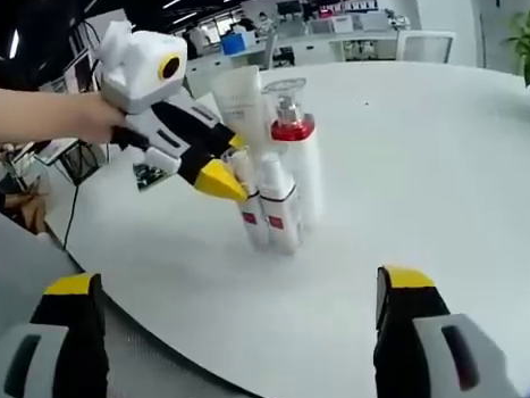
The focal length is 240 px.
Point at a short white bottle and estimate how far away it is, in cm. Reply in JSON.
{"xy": [278, 190], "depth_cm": 20.6}
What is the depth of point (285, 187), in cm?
20.7
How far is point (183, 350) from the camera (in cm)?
17.7
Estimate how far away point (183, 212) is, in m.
0.372
